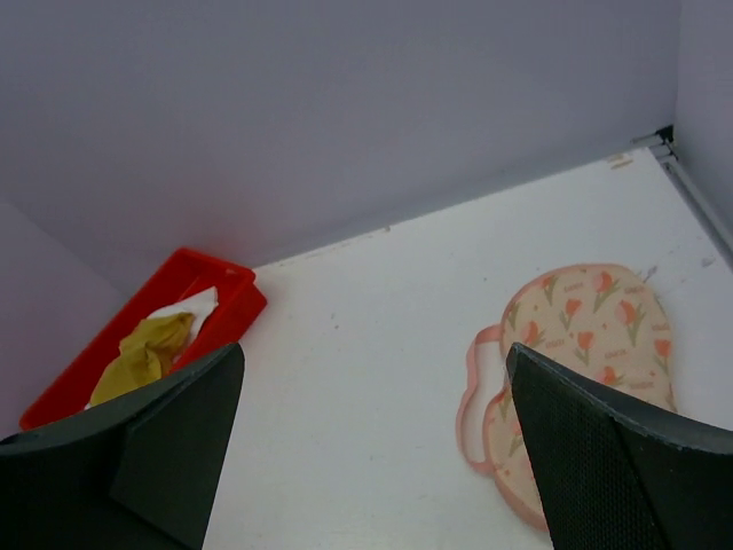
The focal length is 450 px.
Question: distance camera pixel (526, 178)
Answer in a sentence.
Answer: I'd estimate 780 mm.

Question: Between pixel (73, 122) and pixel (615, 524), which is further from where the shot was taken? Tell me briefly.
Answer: Pixel (73, 122), by depth.

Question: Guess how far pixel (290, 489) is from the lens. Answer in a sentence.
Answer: The camera is 587 mm from pixel (290, 489).

